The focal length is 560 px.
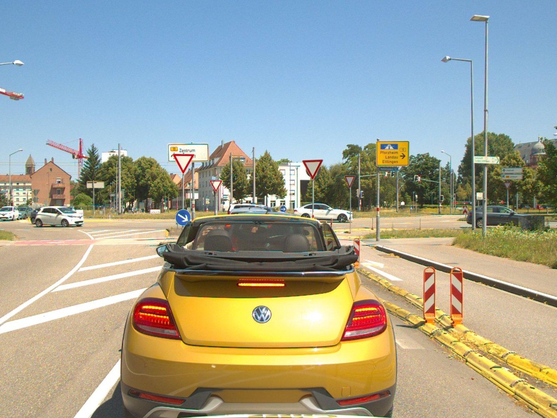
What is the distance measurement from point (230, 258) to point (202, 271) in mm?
278

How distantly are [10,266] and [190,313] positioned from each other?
565 inches

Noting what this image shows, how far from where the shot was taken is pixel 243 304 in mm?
3321

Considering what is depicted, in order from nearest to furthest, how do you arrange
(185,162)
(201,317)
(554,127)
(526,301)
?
(201,317) → (526,301) → (185,162) → (554,127)

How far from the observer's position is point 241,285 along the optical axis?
134 inches

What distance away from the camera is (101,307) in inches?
339

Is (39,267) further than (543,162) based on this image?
No

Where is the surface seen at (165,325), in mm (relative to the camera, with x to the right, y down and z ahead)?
(-705, 692, 3496)

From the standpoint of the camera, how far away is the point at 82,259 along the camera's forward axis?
1732cm

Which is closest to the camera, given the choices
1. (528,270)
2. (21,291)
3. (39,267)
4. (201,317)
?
(201,317)

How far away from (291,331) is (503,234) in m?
18.6

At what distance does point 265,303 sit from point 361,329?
0.61 meters

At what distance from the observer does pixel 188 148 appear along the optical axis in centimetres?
2527

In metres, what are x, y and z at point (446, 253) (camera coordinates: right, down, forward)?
(5.26, 1.31, 17.77)

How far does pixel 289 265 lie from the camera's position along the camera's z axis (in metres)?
3.63

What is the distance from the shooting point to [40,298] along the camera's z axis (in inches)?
379

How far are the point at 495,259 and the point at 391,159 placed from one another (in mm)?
11023

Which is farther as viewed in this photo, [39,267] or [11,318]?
[39,267]

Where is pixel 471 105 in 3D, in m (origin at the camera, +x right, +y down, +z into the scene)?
(11.31, -5.81, 33.20)

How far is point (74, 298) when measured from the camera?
9.53 metres

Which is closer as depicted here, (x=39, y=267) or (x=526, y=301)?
(x=526, y=301)

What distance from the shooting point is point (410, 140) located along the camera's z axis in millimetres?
25863

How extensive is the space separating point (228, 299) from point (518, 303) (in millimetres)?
7514
